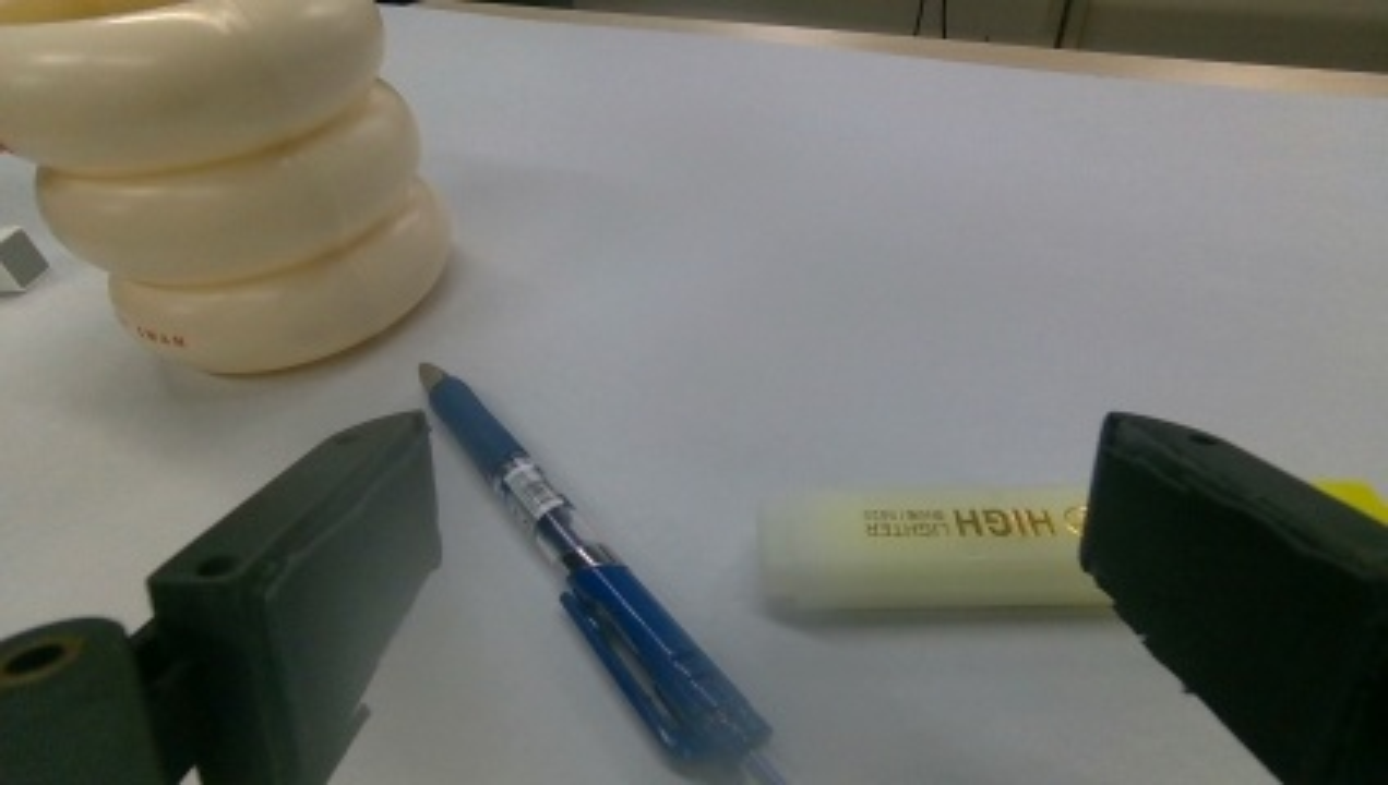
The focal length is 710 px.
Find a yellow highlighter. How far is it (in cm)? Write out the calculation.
Position in the image: (934, 547)
Endpoints: (933, 492), (934, 607)
Span in pixels = sqrt((934 - 933)**2 + (607 - 492)**2) = 115 px
Physical span ~ 2.2 cm
Depth = focal length * physical span / span in pixels = 710 * 2.2 / 115 = 13.6 cm
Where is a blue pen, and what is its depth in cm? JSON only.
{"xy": [574, 574], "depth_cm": 14.4}
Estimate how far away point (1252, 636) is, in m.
0.069
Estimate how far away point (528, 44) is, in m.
0.449
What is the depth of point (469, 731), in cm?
13.0
